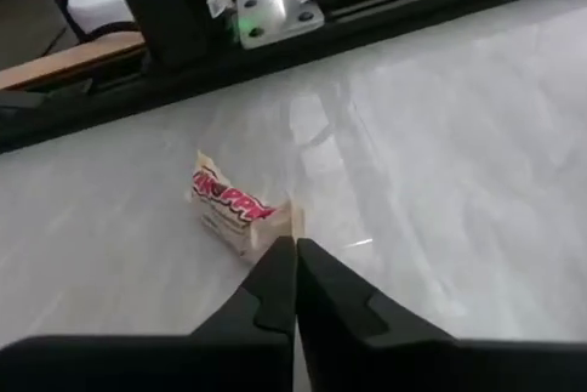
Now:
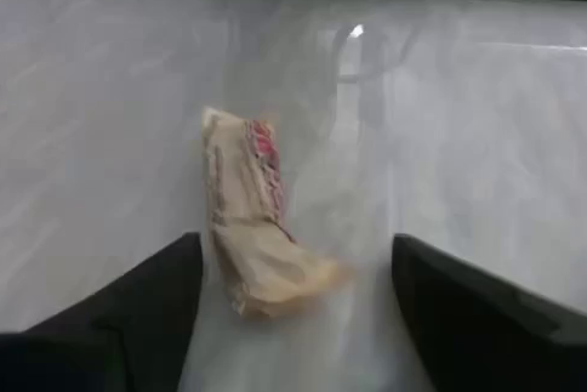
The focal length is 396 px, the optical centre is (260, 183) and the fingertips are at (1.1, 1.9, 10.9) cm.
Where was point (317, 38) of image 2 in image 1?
[260, 125]
